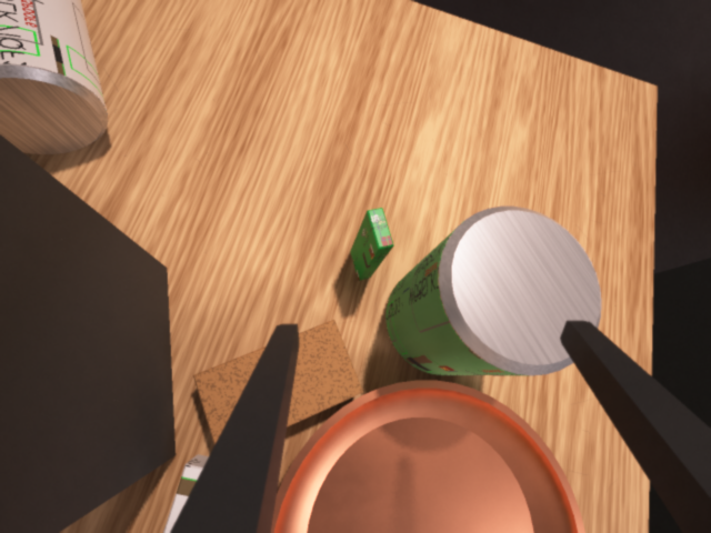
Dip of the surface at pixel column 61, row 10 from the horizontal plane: 62°
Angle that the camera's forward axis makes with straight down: 18°
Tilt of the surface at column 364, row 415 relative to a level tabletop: 38°
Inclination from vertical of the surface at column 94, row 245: 0°
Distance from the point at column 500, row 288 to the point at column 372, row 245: 7 centimeters
